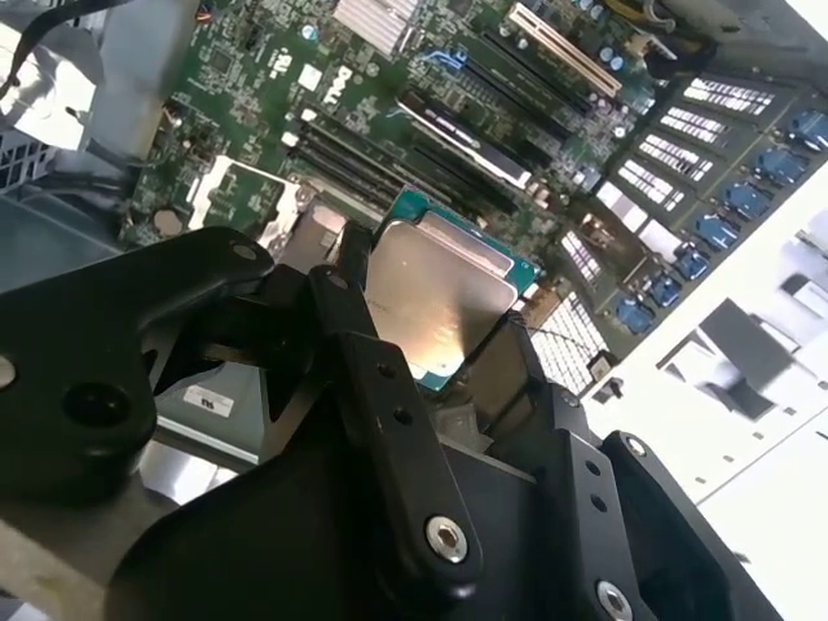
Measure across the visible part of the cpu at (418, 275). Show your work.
Actual size ≈ 4.3 cm
Endpoints: (375, 239), (487, 333)
Apparent size = √((487 − 375)² + (333 − 239)²) = 146 px
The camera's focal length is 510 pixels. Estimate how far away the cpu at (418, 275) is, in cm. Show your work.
Depth = focal length × actual size ÷ apparent size = 510 × 4.3 ÷ 146 = 15.0 cm
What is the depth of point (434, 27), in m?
0.323
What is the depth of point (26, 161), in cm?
34.7
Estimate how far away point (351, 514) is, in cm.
7.0
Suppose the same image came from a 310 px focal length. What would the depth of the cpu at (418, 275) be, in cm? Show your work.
Depth = focal length × actual size ÷ apparent size = 310 × 4.3 ÷ 146 = 9.1 cm
